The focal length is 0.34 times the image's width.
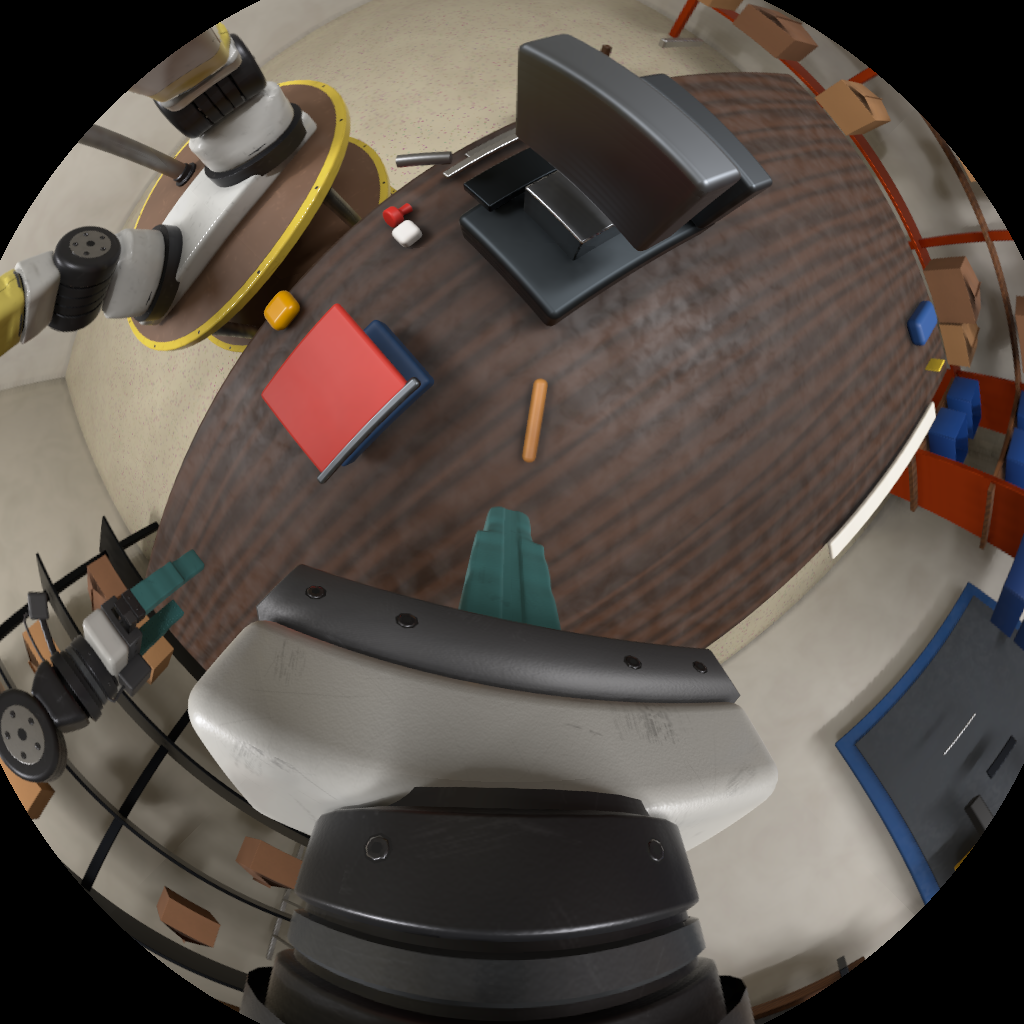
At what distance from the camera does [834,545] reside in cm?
48.1

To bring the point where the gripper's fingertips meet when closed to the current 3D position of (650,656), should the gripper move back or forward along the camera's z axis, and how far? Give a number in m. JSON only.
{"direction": "back", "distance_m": 0.112}

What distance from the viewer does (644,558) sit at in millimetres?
505

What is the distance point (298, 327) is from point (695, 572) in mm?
731

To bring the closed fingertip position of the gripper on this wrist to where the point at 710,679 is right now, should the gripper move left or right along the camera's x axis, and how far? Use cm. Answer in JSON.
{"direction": "right", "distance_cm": 5.3}

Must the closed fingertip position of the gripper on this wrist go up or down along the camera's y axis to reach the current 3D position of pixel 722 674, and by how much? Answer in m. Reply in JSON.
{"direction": "down", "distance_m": 0.032}

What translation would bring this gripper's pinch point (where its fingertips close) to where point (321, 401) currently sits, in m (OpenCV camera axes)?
(-0.196, -0.125, 0.125)

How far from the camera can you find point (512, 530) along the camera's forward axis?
0.15 metres

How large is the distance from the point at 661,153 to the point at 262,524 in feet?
2.23

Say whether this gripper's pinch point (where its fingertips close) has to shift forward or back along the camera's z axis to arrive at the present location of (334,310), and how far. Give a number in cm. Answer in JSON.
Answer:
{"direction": "forward", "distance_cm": 9.2}

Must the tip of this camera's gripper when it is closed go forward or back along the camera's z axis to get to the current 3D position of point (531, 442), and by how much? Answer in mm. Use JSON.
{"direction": "forward", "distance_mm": 242}

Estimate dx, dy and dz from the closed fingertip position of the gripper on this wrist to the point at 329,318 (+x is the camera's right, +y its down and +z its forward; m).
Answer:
(-0.184, -0.209, 0.095)

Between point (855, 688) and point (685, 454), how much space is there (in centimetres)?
182.4

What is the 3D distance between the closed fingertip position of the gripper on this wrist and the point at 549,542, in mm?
315

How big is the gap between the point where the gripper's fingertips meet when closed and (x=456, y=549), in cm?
32.3

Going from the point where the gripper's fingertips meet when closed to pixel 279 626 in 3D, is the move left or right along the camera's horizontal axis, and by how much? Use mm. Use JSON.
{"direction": "left", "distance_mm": 39}

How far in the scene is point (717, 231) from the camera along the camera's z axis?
329 millimetres

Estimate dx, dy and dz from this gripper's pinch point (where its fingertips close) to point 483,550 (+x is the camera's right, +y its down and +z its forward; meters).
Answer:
(-0.007, 0.005, -0.058)

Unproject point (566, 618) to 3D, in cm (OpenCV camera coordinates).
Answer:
(8.9, 17.4, 54.0)

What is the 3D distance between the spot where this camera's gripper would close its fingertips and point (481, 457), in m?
0.28
